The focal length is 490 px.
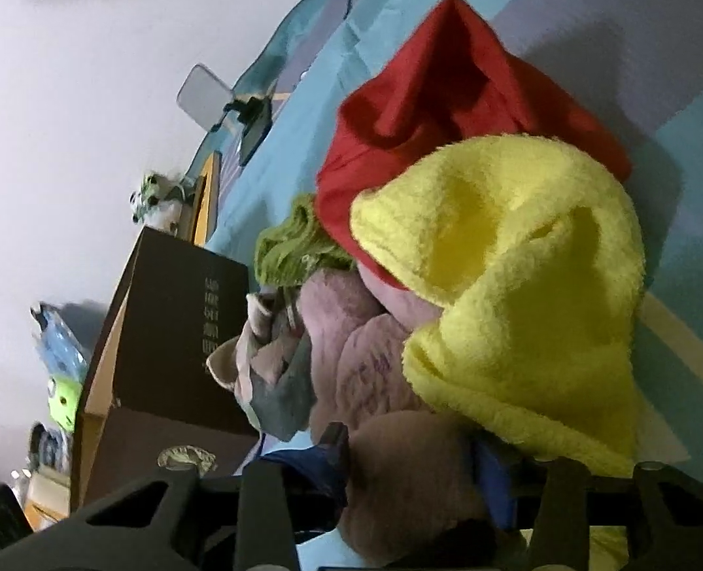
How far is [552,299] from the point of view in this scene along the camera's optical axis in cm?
12.9

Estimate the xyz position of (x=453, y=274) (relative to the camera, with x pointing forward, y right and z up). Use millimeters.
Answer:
(143, 30, 3)

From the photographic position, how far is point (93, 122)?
69.1 centimetres

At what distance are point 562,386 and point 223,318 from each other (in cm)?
31.8

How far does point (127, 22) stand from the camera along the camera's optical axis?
58.6 cm

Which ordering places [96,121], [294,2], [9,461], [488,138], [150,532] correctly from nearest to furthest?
[150,532], [488,138], [294,2], [96,121], [9,461]

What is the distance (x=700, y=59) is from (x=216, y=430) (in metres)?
0.341

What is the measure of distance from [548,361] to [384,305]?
3.49 inches

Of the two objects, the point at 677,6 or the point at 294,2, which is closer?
the point at 677,6

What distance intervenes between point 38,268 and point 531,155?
3.399ft

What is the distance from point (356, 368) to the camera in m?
0.190

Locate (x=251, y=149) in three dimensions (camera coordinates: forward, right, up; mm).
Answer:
(601, -130, 174)

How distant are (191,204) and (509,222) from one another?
70.8 centimetres

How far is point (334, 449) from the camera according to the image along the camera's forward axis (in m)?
0.116

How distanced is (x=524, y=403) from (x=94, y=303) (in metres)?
1.058

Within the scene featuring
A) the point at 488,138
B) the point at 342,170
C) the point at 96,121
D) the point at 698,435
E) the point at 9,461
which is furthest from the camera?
the point at 9,461

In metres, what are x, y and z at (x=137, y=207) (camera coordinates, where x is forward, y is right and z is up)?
(0.781, -0.372, 0.137)

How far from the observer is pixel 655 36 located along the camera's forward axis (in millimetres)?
162

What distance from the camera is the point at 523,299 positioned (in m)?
0.127

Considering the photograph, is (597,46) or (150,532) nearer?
(150,532)

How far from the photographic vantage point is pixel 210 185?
27.64 inches

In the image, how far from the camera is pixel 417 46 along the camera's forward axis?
0.155 metres

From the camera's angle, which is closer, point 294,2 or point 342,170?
point 342,170
